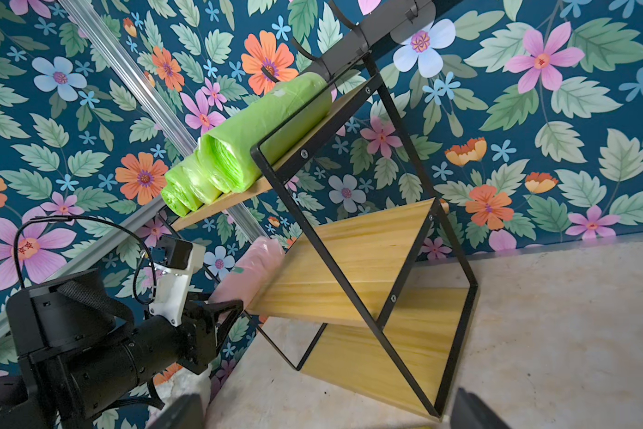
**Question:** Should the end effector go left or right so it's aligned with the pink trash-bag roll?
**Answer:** Left

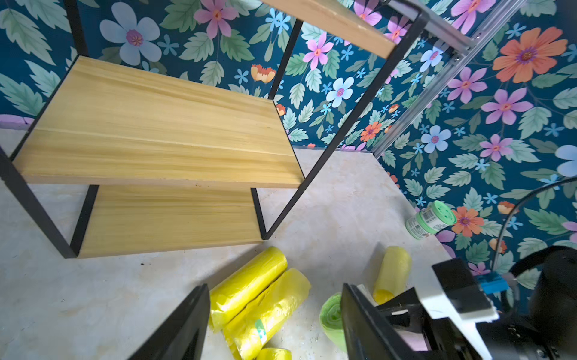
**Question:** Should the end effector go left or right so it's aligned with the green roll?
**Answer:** Right

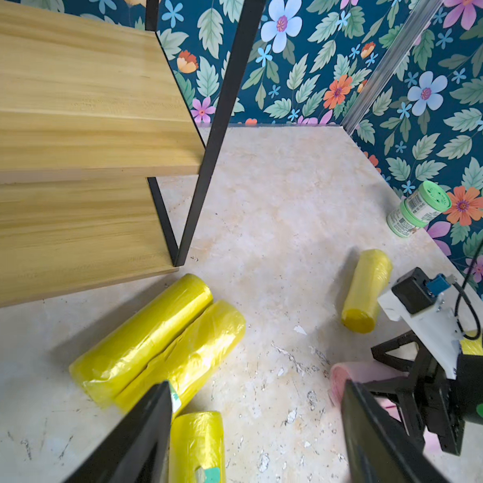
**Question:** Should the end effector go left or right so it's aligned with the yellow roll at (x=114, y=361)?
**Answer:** Left

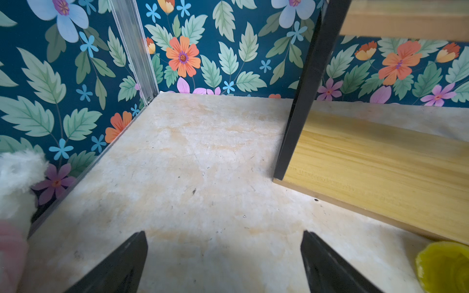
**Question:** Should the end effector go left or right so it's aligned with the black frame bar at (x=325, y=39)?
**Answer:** Right

